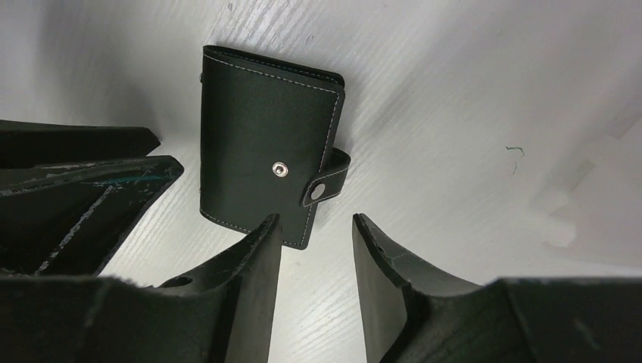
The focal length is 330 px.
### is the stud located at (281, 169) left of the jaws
yes

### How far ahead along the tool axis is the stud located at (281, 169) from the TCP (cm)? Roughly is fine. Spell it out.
four centimetres

